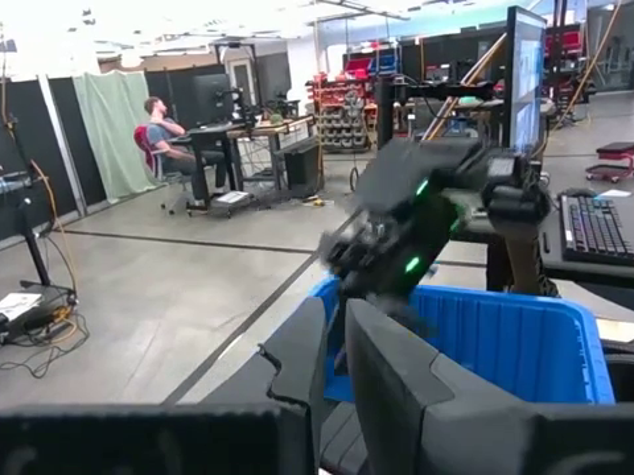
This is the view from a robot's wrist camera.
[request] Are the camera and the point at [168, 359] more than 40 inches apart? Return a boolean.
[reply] True
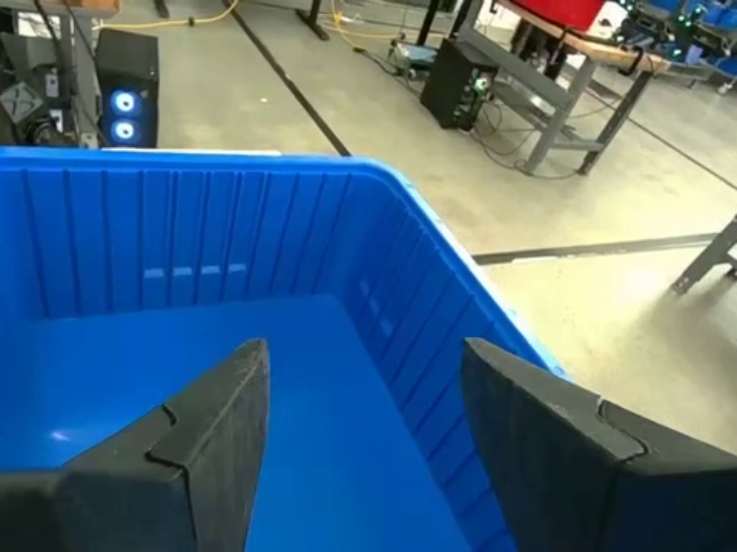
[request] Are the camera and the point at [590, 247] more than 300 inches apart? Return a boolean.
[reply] False
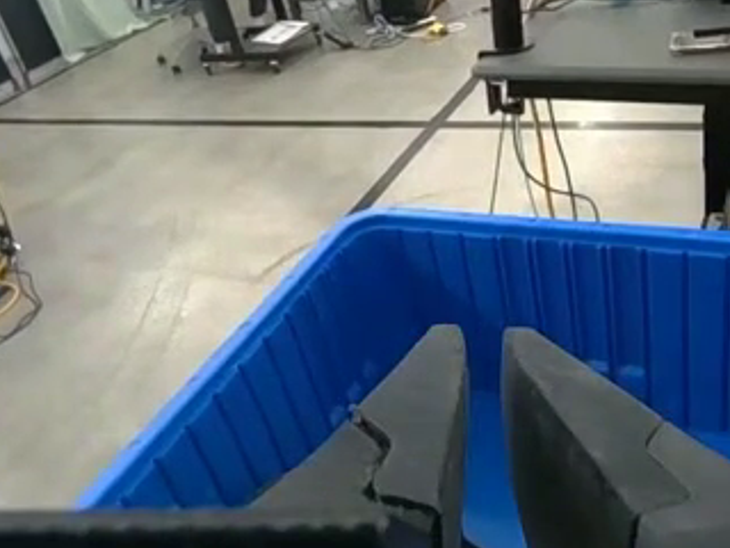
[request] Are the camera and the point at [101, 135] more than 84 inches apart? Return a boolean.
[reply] True
